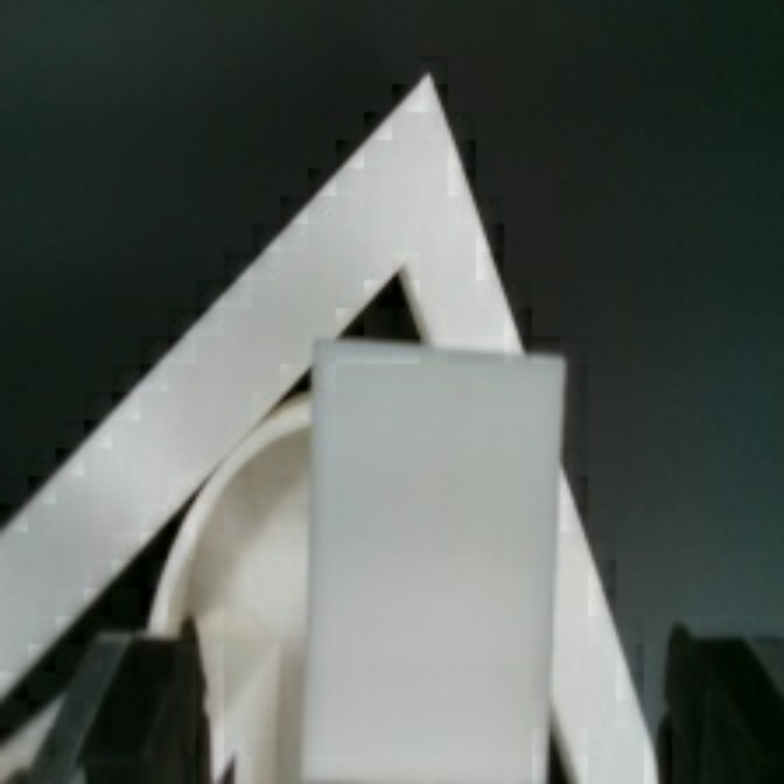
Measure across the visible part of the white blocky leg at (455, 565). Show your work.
Real size ≈ 3.5 cm
Opposite edges: (308, 561), (553, 569)
Size in the image = √((553 − 308)² + (569 − 561)²) = 245 px
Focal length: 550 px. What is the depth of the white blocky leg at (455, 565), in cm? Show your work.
Distance from the camera = focal length × real size / size in the image = 550 × 3.5 / 245 = 7.9 cm
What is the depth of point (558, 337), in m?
0.181
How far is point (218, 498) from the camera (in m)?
0.151
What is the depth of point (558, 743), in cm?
16.0
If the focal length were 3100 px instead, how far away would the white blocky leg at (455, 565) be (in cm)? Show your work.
Distance from the camera = focal length × real size / size in the image = 3100 × 3.5 / 245 = 44.3 cm
